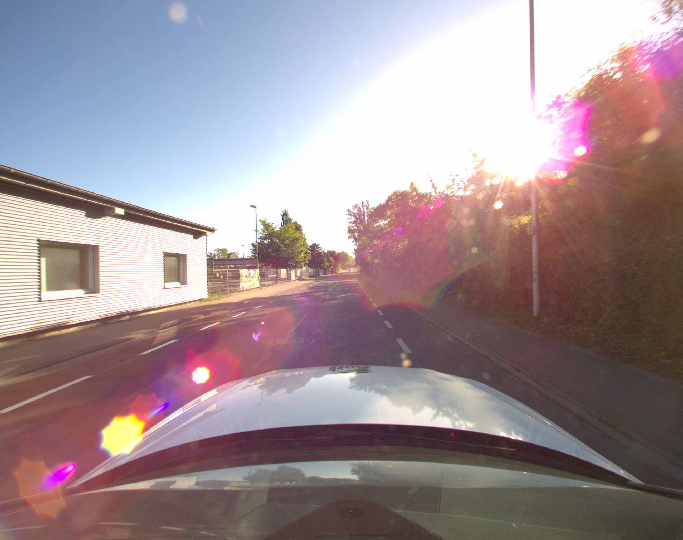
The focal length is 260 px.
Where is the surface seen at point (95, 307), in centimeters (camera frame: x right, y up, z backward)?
(-740, -112, -754)

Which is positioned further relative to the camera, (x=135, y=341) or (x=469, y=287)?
(x=469, y=287)

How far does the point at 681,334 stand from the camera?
343cm

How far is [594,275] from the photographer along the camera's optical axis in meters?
4.60

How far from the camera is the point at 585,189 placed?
4.70 metres

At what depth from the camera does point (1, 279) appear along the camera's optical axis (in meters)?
5.50

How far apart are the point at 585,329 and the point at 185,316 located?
36.7ft

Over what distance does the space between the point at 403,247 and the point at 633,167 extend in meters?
16.1

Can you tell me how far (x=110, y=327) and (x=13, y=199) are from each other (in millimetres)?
3674

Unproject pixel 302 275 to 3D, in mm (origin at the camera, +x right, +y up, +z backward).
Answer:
(-7169, -1068, -41934)

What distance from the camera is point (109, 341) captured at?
6075 mm

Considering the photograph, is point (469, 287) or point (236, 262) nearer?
point (469, 287)

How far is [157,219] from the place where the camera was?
9.70m

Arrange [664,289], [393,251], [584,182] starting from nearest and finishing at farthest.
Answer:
[664,289] → [584,182] → [393,251]

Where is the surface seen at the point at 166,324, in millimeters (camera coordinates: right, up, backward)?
(-5555, -1705, -7919)

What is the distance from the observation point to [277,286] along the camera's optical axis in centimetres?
2347

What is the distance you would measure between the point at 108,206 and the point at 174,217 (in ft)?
8.34

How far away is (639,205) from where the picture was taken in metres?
4.29

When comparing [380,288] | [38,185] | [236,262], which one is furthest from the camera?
[236,262]

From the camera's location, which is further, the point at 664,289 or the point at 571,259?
the point at 571,259

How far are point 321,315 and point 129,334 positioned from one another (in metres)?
5.10

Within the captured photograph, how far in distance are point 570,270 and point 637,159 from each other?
217cm

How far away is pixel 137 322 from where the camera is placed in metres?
8.13
